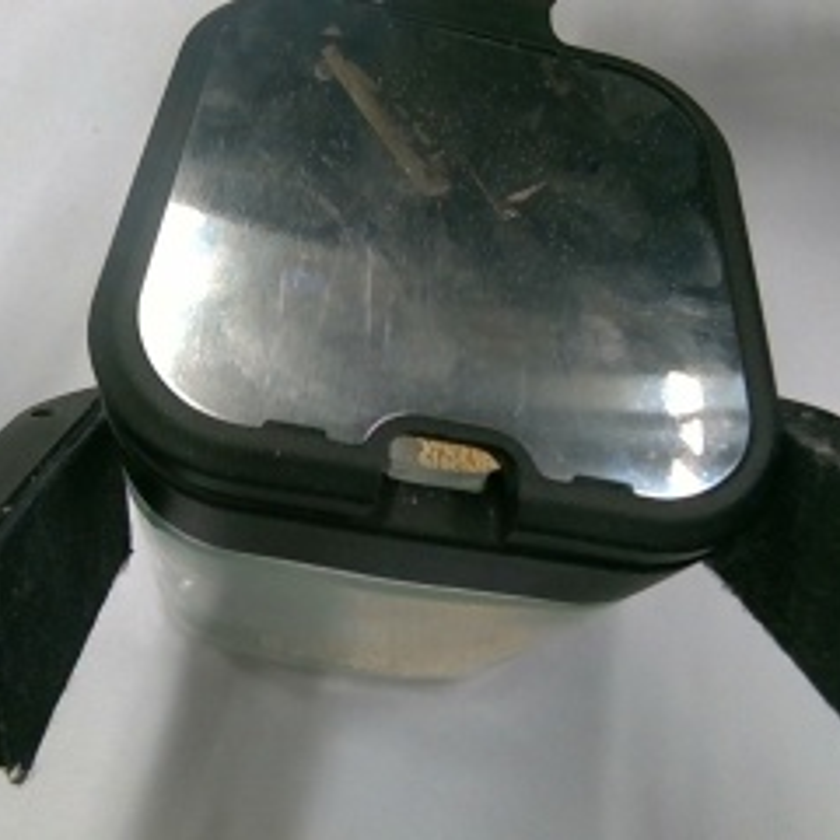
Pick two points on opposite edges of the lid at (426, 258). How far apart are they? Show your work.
Real size ≈ 6.5 cm
Edges: (120, 237), (752, 281)
Apparent size = √((752 − 120)² + (281 − 237)²) = 634 px
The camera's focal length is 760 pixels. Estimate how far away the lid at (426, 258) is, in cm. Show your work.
Depth = focal length × real size ÷ apparent size = 760 × 6.5 ÷ 634 = 7.8 cm
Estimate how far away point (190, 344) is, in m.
0.068
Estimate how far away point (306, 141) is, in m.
0.080
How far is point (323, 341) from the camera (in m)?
0.070
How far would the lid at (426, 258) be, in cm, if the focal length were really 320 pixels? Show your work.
Depth = focal length × real size ÷ apparent size = 320 × 6.5 ÷ 634 = 3.3 cm
